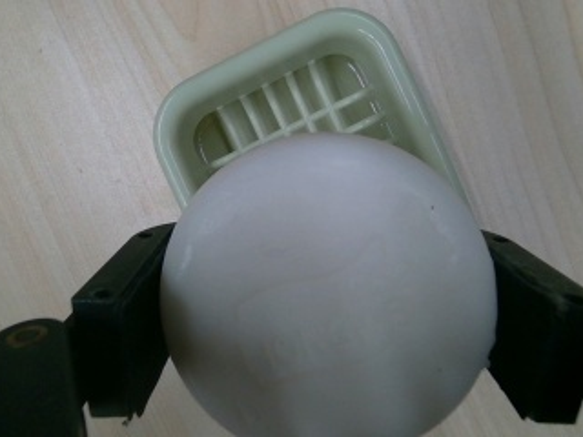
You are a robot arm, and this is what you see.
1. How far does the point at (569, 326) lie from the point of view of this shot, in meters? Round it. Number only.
0.07
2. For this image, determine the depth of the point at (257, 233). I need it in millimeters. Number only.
69
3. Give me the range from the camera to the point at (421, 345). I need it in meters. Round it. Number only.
0.07
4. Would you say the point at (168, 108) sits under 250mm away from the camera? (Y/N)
Y.
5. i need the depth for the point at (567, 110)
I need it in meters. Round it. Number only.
0.15
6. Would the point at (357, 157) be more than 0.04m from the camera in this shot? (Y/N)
Y.
